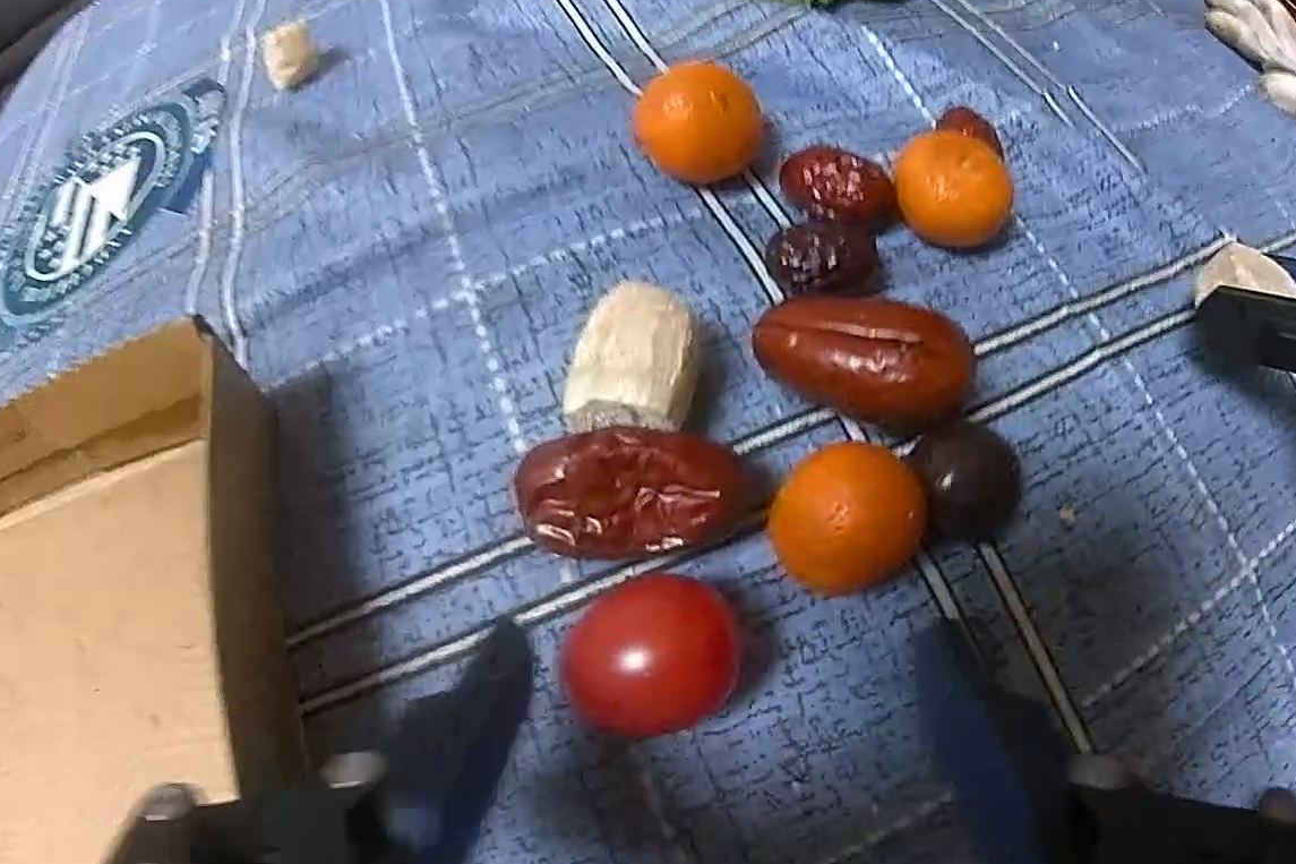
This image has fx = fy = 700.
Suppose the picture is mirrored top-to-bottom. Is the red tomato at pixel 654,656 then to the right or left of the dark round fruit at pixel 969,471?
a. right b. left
b

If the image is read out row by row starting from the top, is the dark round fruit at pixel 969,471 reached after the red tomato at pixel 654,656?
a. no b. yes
a

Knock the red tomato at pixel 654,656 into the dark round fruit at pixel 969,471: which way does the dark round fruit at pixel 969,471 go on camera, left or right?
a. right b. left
a

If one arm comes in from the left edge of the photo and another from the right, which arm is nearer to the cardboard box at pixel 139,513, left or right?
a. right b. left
b

